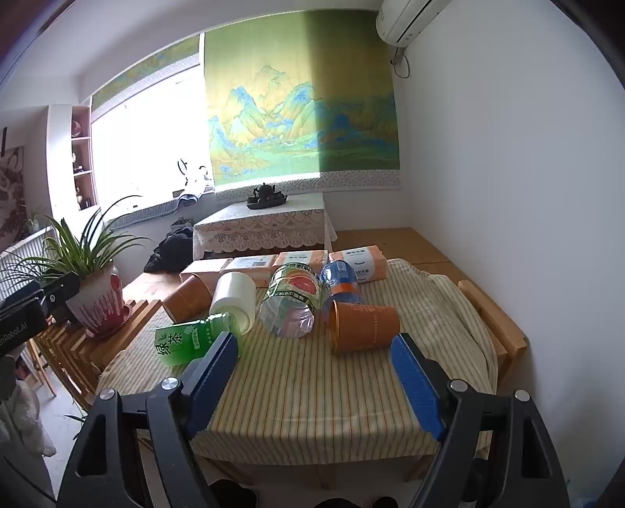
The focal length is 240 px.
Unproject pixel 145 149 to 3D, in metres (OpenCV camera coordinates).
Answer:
(-2.052, -1.480, 2.118)

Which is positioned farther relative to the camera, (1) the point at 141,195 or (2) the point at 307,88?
(1) the point at 141,195

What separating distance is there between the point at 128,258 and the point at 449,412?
2.863 m

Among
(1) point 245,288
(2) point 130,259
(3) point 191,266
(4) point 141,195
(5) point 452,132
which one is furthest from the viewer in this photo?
(4) point 141,195

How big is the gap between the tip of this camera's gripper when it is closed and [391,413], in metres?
0.170

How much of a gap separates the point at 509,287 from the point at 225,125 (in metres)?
2.083

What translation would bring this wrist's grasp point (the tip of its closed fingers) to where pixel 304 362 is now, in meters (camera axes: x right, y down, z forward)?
(-0.014, 0.087, 0.179)

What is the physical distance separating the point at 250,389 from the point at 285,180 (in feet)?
5.610

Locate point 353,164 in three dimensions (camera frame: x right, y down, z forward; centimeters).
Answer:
(30.2, -80.7, 168.9)

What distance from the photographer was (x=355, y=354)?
310 mm

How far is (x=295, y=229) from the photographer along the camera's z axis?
118.2 cm

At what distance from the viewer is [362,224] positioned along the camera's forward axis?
1.899 m

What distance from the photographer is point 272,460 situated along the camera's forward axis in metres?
0.225

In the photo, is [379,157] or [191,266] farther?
[379,157]

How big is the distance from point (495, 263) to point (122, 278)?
3.300 metres

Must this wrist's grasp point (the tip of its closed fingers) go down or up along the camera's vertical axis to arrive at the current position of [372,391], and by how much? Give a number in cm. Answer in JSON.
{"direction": "down", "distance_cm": 10.4}

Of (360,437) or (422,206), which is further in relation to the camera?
(422,206)

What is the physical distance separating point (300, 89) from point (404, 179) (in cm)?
107.3

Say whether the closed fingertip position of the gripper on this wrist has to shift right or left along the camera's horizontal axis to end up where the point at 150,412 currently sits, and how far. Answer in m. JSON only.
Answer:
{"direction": "left", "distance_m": 0.052}

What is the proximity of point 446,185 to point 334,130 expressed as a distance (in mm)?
907

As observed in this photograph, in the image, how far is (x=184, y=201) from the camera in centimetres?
173.8

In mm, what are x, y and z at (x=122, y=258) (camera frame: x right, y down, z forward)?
(-2121, -145, 2050)

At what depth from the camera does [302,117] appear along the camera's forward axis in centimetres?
153.2

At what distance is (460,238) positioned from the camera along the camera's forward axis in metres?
1.131

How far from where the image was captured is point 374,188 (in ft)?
5.788

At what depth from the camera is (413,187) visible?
1.696 meters

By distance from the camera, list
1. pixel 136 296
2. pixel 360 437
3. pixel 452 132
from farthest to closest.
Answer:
pixel 136 296 > pixel 452 132 > pixel 360 437
